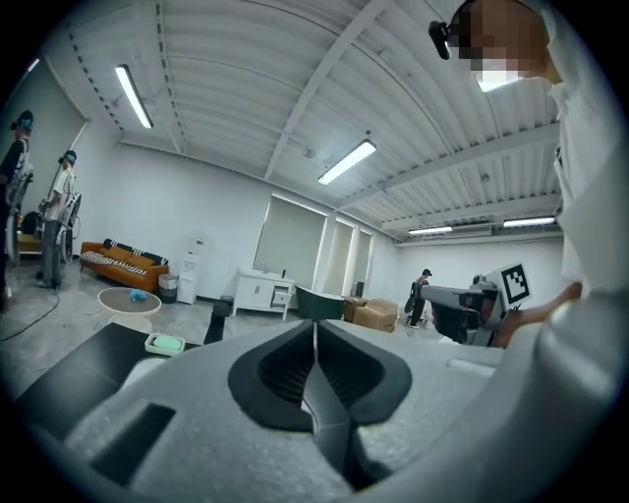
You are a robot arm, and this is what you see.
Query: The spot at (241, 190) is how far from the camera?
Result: Approximately 114.4 inches.
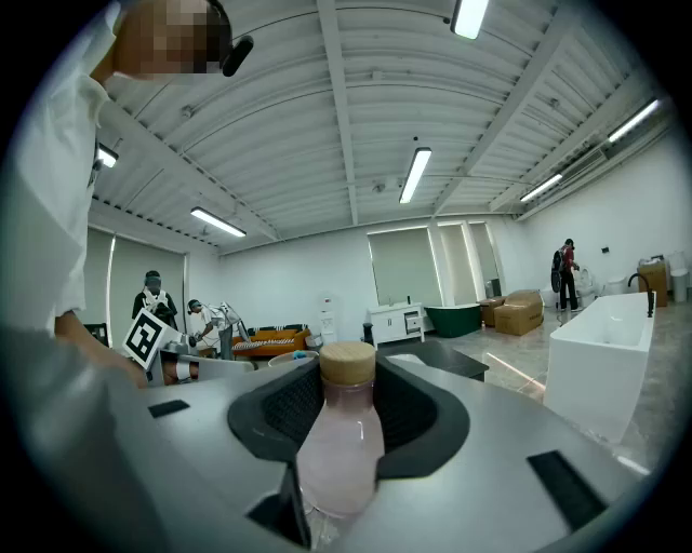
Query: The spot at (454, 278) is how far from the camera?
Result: Approximately 142.9 inches.
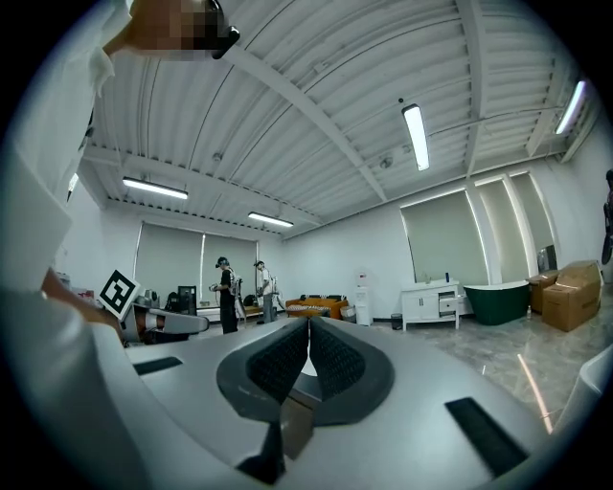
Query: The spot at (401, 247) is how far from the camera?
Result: Approximately 115.1 inches.
